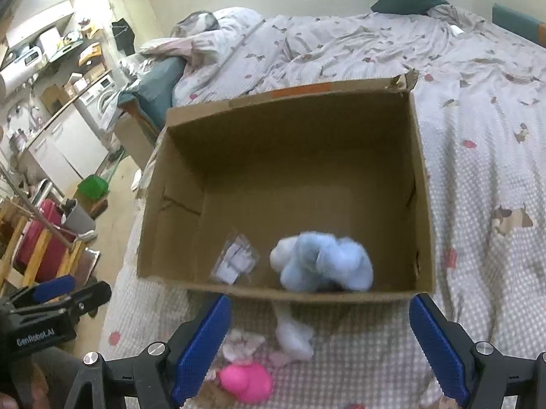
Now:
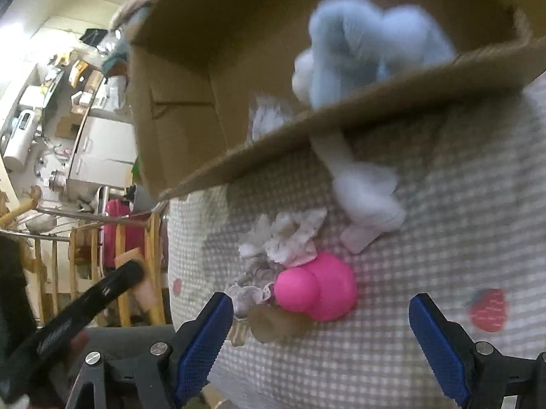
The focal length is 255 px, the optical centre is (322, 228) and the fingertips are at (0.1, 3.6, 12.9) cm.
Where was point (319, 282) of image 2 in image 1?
[250, 378]
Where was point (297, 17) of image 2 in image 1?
[287, 190]
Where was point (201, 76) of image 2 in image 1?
[198, 186]
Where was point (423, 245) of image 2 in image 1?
[319, 372]
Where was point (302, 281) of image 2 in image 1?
[240, 375]
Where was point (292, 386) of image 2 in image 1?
out of view
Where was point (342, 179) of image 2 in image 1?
[283, 326]
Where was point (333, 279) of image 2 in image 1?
[259, 379]
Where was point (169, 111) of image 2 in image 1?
[171, 207]
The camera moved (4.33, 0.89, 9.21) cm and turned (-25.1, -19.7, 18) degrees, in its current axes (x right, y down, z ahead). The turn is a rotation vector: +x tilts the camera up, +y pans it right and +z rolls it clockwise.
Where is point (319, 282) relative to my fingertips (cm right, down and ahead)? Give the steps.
Same point in image 1: (250, 378)
Lens distortion: too large to triangulate
Depth by eye ≈ 13.9 cm
Right of the camera = (x − centre x) × depth ÷ focal length = (319 − 322) × 13.9 ÷ 255 = -0.2 cm
Down from the camera = (y − centre y) × depth ÷ focal length = (282 − 228) × 13.9 ÷ 255 = 2.9 cm
Offset = (right, down, depth) − fingertips = (-0.2, 2.9, 13.9) − (0.1, 3.6, 12.9) = (-0.3, -0.7, 1.0) cm
Would closing now pinch that exact spot? maybe
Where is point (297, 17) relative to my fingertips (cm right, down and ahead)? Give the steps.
Same point in image 1: (287, 190)
Lens distortion: too large to triangulate
Depth by eye ≈ 16.3 cm
Right of the camera ≈ -2.2 cm
Down from the camera ≈ -18.3 cm
Offset = (right, down, depth) − fingertips = (-2.2, -18.3, 16.3) − (0.1, 3.6, 12.9) = (-2.3, -21.9, 3.4) cm
Would closing now pinch that exact spot? no
